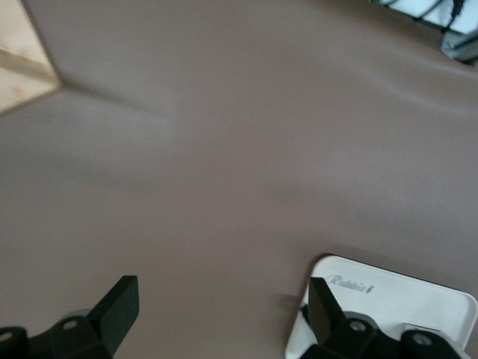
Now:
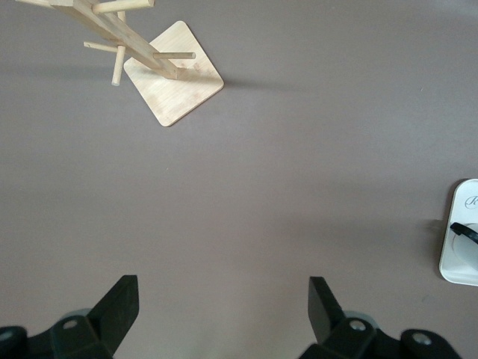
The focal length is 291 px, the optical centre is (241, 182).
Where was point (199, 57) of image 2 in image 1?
[28, 43]
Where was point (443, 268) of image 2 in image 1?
[289, 351]
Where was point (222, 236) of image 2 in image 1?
[31, 276]
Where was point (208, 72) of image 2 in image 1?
[38, 65]
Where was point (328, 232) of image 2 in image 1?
[166, 292]
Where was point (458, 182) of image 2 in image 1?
[320, 257]
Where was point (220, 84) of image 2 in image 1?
[56, 84]
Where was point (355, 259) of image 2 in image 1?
[194, 327]
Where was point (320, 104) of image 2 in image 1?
[177, 135]
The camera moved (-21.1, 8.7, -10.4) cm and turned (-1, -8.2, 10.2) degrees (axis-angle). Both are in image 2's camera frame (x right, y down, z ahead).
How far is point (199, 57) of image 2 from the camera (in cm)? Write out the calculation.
Same point in image 1: (28, 43)
Lens distortion: small
Corrected for the turn = (28, 43) rotated by (1, 8.2, -10.2) degrees = (66, 83)
Shift in x = 66 - 199 = -133 px
Pixels from centre = 66 - 241 = -175 px
Depth = (focal length * move right - pixels from centre * move ahead) / shift = (291 * (-21.1) - (-175) * (-10.4)) / (-133) = (-6140.1 - 1820) / (-133) = -7960.1 / (-133) = 59.9 cm
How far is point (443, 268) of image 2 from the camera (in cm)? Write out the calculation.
Same point in image 1: (289, 351)
Lens distortion: small
Corrected for the turn = (289, 351) rotated by (1, 8.2, -10.2) degrees = (362, 336)
Shift in x = 362 - 443 = -81 px
Pixels from centre = 362 - 241 = 121 px
Depth = (focal length * move right - pixels from centre * move ahead) / shift = (291 * (-21.1) - 121 * (-10.4)) / (-81) = (-6140.1 - (-1258.4)) / (-81) = -4881.7 / (-81) = 60.3 cm
